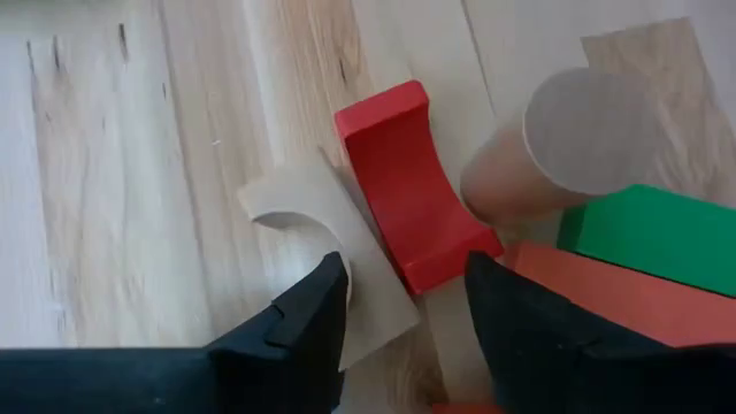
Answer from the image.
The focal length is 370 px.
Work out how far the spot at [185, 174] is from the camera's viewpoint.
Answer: 5.1 in
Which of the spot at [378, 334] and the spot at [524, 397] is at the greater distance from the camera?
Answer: The spot at [378, 334]
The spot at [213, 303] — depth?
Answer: 4.9 in
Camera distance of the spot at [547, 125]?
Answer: 3.0 in
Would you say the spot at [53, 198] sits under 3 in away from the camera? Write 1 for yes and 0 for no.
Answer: 0
